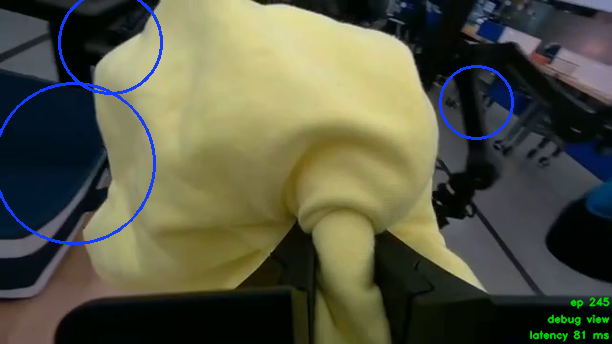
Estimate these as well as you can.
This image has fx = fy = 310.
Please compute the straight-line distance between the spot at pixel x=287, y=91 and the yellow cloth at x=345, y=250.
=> 4.5 cm
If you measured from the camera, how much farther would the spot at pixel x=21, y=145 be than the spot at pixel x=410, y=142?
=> 37.3 cm
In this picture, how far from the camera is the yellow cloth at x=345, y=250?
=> 7.9 cm
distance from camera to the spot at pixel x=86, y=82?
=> 78.2 cm
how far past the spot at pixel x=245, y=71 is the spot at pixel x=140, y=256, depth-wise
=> 2.1 cm
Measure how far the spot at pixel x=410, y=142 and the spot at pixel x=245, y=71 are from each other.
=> 5.1 cm
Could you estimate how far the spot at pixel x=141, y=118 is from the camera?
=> 9.9 cm
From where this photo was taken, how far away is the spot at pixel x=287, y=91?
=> 8.5 cm
